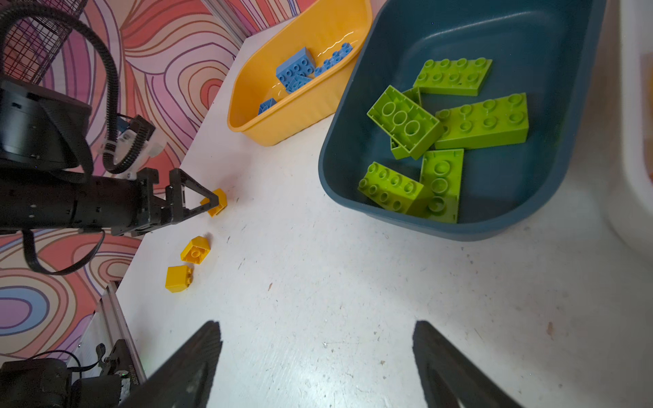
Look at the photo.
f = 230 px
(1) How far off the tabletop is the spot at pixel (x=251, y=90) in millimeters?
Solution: 38 mm
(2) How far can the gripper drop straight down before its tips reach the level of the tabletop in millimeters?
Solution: 129 mm
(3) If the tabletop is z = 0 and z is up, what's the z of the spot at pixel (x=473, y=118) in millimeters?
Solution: 22 mm
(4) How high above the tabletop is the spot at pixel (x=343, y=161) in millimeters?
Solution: 39 mm
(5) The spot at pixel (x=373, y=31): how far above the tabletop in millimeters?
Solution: 65 mm
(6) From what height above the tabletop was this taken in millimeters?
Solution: 217 mm
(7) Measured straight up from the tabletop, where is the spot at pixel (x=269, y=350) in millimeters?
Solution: 0 mm
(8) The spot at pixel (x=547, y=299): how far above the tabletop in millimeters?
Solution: 0 mm
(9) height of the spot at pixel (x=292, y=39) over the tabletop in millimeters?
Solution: 48 mm
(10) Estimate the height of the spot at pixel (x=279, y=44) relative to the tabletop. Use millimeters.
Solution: 54 mm
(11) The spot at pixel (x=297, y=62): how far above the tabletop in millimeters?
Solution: 31 mm
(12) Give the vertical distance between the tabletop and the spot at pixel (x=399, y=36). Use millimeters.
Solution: 31 mm
